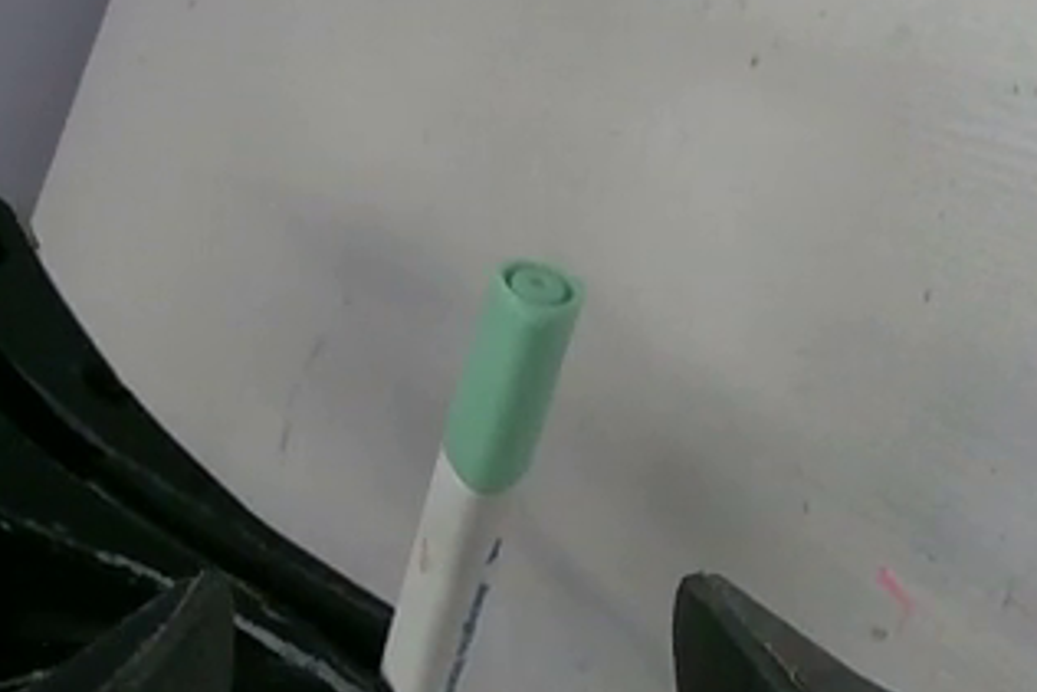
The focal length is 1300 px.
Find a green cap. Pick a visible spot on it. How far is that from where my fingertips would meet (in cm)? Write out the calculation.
Where the fingertips would meet: at (450, 556), depth ~ 14.9 cm
Green cap: at (536, 300), depth ~ 15.5 cm
Forward = object depth - fingertip depth = 15.5 - 14.9 = 0.6 cm
Right of the fingertips ~ 1.0 cm
Down from the fingertips ~ -3.0 cm
Total distance = sqrt(forward**2 + right**2 + down**2) = sqrt(0.6**2 + 1.0**2 + (-3.0)**2) = 3.2 cm
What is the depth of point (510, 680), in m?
0.355
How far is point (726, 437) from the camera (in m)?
0.314
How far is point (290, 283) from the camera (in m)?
0.464
